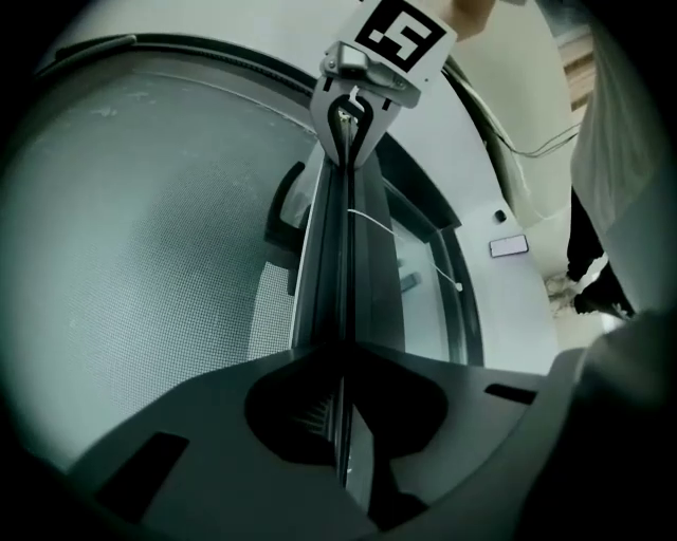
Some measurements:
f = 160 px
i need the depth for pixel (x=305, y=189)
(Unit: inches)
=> 9.6 inches
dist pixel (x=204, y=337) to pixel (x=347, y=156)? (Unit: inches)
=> 10.2 inches
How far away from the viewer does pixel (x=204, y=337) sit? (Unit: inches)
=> 4.5 inches
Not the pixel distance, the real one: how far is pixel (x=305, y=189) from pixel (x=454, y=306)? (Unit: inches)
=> 30.2 inches
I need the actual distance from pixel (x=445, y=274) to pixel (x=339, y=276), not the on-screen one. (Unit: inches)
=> 30.2 inches
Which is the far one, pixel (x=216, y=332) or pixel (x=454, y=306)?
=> pixel (x=454, y=306)
